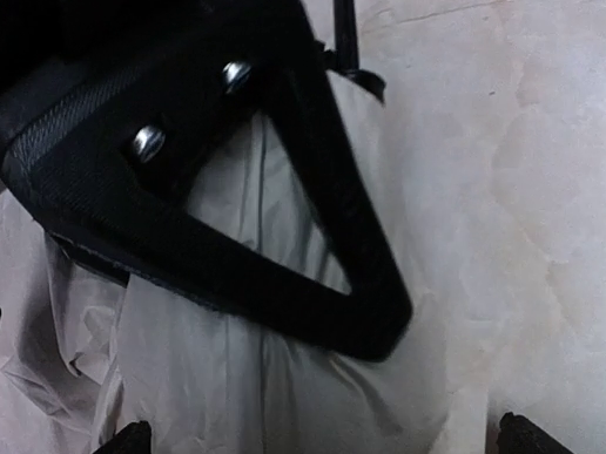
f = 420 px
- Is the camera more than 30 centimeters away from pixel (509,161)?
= no
